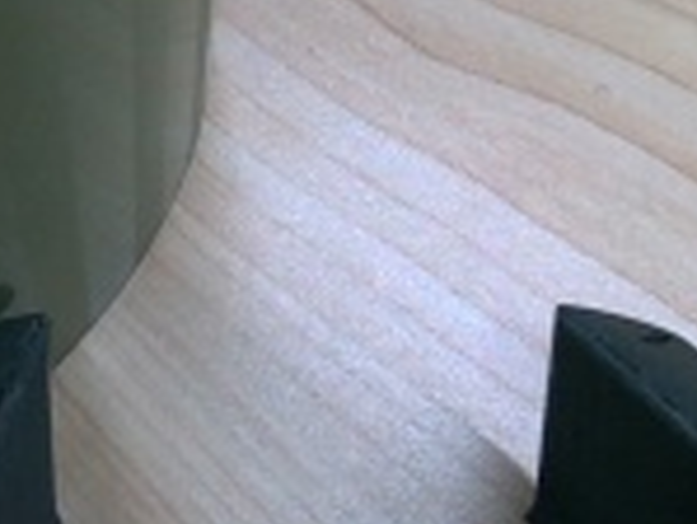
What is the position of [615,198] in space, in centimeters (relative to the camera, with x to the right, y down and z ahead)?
(3.3, -0.8, 13.5)

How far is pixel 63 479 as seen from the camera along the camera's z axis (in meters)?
0.108

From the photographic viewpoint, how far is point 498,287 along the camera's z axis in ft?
0.414

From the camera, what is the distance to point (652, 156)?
0.140m

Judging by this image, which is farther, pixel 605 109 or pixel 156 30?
pixel 605 109

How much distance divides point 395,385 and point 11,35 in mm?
67

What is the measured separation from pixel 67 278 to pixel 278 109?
0.181 ft

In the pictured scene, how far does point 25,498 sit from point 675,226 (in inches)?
3.52

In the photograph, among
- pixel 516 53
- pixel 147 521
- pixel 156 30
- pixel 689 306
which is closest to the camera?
pixel 156 30

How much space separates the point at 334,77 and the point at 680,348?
71 millimetres

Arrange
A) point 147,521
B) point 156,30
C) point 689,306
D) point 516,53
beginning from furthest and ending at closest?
1. point 516,53
2. point 689,306
3. point 147,521
4. point 156,30

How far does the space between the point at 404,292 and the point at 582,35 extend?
52 mm

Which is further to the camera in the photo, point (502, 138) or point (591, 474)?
point (502, 138)

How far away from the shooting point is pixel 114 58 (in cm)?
7.8

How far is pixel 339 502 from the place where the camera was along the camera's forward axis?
0.109 meters

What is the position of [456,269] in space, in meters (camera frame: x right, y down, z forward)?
(0.013, 0.001, 0.127)

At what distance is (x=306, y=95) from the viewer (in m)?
0.142

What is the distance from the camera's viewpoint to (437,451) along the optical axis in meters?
0.114

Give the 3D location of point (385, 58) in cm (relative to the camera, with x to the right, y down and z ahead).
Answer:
(0.5, -2.8, 14.7)

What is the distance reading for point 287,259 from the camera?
4.96 inches

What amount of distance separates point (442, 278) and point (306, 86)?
35 mm

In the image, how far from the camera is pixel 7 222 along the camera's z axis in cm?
7.6
